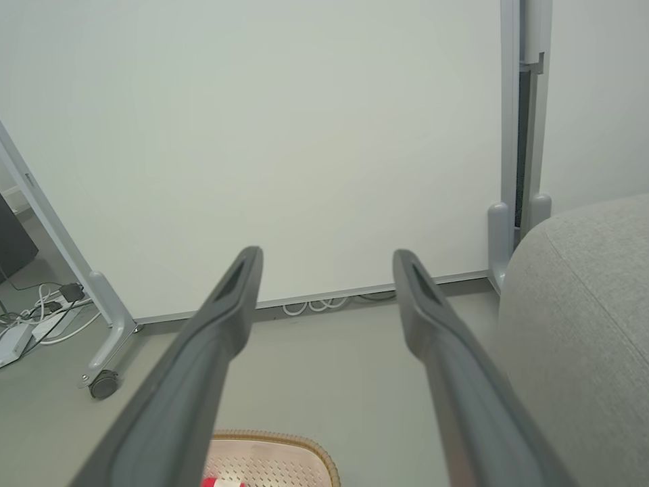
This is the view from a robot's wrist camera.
| depth gap pixel column 101, row 184 vs pixel column 163, row 39 (inches) | 5.8 |
| pixel column 351, row 153 distance from viewpoint (inches) | 24.5 |
| camera depth of pixel column 188, row 139 (inches) | 24.9 |
| measured depth of pixel column 556, row 425 (inches) | 11.9 |
| pixel column 237, row 433 or pixel column 332, row 321 in front | pixel column 237, row 433 |
| range pixel column 163, row 39 to pixel column 188, row 139 (inches) | 6.6 |
